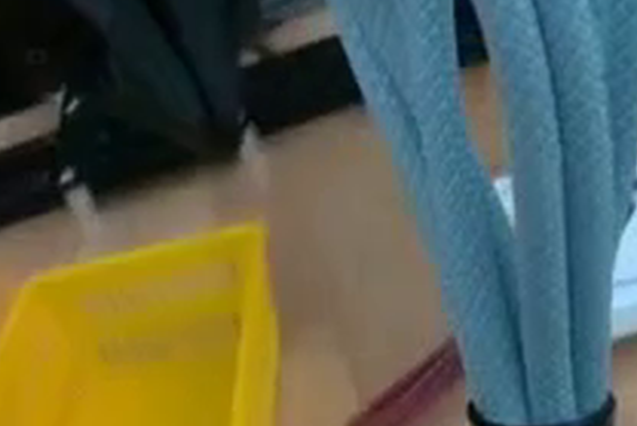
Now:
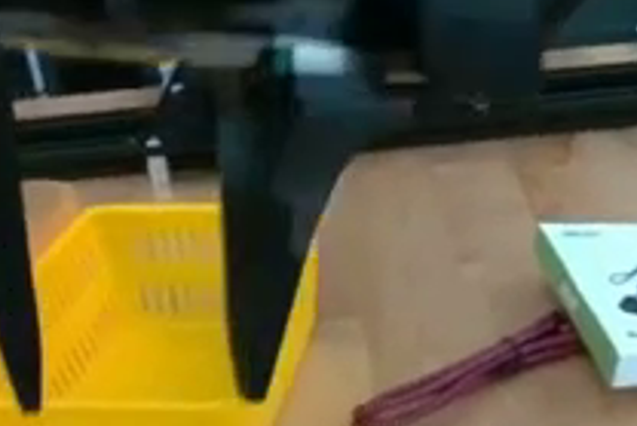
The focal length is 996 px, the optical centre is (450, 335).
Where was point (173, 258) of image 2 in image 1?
[125, 307]
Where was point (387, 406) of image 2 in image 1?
[375, 421]
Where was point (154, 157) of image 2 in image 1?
[73, 192]
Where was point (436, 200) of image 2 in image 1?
[367, 171]
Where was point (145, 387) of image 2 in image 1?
out of view
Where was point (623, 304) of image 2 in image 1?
hidden
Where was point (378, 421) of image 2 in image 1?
out of view
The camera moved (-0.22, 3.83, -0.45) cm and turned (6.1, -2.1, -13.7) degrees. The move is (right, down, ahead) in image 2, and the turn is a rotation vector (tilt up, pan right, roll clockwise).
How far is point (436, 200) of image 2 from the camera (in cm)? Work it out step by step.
Same point in image 1: (367, 171)
Lens distortion: small
Without the rotation = (367, 171) rotated by (-6.1, 2.1, 13.7) degrees = (432, 267)
Shift in y = 267 − 200 = 67 px
Pixels from centre = 267 − 335 = -68 px
Depth = (focal length × move down − pixels from centre × move ahead) ÷ shift = (996 × 3.83 − (-68) × (-0.45)) ÷ 67 = (3814.68 − 30.6) ÷ 67 = 3784.08 ÷ 67 = 56.5 cm
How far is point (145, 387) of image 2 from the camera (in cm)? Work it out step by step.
Same point in image 1: out of view, so can't triangulate
Depth ≈ 42.2 cm
